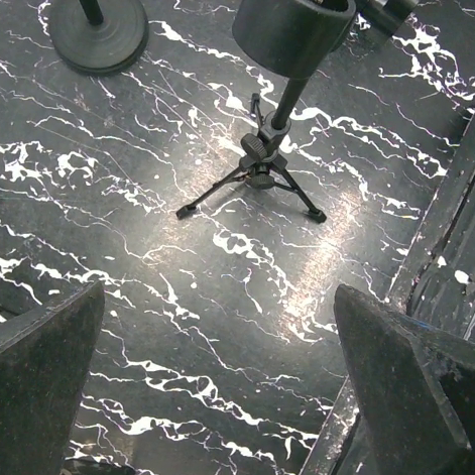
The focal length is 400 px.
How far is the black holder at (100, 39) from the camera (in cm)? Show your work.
True span: about 10.7 cm
Edges: (50, 37), (147, 37)
Span in the image = 147 - 50 = 97 px
Depth = focal length * true span / span in the image = 400 * 10.7 / 97 = 44.1 cm
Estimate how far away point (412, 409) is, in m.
0.089
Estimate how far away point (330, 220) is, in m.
0.445
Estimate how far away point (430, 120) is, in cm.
46.1
